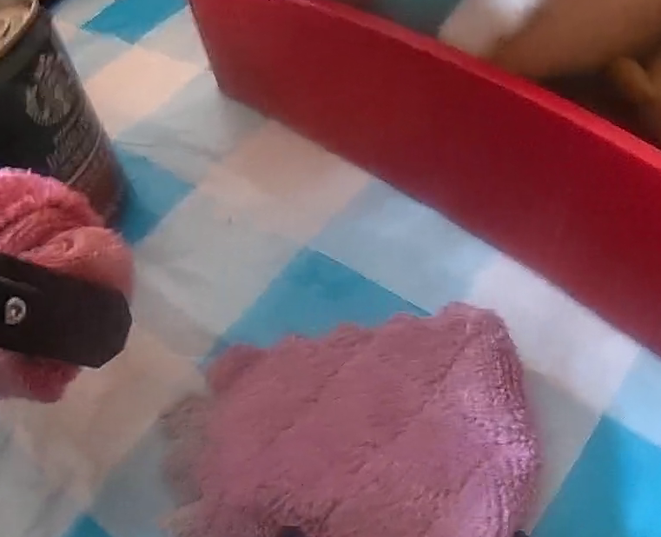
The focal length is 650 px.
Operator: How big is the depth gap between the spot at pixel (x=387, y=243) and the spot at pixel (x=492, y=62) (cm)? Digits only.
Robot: 5.1
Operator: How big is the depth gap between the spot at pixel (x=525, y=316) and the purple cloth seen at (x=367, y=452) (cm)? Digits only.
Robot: 3.2
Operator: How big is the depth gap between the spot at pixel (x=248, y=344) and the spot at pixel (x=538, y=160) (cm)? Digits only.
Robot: 3.7
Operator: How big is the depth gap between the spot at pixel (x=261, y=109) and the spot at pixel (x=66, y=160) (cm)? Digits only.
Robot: 5.9
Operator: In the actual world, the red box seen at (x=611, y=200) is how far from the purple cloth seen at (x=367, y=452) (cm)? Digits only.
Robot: 8.8
